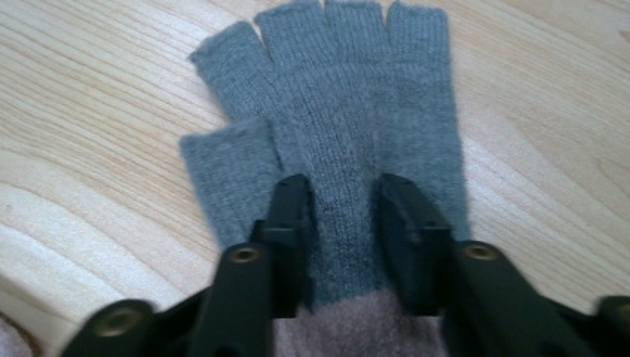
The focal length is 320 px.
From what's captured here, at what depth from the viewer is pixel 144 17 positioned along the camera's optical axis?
0.439ft

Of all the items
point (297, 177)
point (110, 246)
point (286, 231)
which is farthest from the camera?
point (110, 246)

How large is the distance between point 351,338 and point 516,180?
83mm

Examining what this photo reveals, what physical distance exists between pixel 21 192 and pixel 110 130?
0.127 feet

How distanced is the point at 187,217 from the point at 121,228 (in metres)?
0.024

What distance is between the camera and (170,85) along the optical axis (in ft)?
0.418

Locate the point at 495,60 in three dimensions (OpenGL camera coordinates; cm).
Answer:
(7.2, 4.7, -12.8)

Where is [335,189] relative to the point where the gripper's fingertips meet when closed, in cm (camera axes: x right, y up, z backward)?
(-0.3, 0.3, 1.9)

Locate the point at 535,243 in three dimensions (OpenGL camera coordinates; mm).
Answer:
(78, -23, -114)

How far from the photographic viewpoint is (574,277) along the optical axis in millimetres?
111

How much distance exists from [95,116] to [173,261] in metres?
0.065

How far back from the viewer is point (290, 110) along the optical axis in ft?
0.324

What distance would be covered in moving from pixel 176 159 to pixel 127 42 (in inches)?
2.20

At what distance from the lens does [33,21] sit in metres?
0.134

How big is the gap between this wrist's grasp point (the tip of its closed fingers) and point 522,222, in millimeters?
66

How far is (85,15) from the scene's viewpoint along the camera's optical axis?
0.441 feet

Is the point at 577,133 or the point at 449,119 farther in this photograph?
the point at 577,133

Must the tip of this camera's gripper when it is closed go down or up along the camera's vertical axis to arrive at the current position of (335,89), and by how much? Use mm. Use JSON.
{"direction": "up", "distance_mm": 34}

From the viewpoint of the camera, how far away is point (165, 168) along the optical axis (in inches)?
4.74

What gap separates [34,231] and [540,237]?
0.182 metres

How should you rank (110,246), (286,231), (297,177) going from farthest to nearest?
(110,246) > (297,177) > (286,231)

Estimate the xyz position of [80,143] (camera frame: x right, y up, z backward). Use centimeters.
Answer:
(-8.9, 1.3, -12.3)

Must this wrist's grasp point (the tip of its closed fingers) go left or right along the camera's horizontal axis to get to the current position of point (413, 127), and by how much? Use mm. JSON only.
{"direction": "right", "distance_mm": 22}

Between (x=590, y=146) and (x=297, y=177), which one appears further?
(x=590, y=146)

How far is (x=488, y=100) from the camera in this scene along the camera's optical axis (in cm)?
12.5

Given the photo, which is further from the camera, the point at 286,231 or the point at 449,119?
the point at 449,119

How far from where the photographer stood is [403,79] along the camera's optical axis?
0.340 ft
